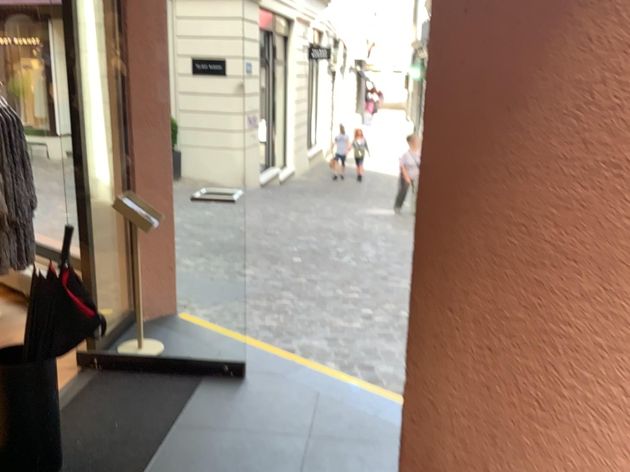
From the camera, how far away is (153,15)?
4.07m

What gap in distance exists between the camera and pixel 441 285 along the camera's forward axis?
210 cm

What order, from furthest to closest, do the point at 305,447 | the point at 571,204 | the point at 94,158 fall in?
the point at 94,158, the point at 305,447, the point at 571,204

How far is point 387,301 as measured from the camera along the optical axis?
4889mm

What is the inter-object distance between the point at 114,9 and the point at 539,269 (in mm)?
3025

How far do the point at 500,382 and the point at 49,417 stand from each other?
1673mm

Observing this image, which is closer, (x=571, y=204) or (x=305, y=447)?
(x=571, y=204)

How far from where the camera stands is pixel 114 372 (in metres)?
3.48

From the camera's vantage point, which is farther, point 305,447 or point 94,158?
point 94,158

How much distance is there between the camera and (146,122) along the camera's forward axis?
4.18 meters

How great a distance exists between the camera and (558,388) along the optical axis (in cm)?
188

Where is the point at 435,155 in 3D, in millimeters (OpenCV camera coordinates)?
(350, -234, 2032)

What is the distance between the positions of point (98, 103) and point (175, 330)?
4.61 ft

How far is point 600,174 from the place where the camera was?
67.3 inches

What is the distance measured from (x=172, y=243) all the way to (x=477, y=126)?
2.93 metres

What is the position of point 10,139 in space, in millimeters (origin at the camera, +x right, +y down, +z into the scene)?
(-1822, -578, 4173)

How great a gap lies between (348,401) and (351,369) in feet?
1.90

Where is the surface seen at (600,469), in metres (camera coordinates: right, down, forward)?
(0.76, 0.62, 1.82)

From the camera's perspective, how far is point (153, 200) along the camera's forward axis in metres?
4.31

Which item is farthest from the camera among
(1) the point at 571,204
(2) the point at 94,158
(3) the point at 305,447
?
(2) the point at 94,158

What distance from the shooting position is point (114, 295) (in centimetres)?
418

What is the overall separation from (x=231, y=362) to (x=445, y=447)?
5.14 ft

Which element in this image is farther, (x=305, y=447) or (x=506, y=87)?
(x=305, y=447)
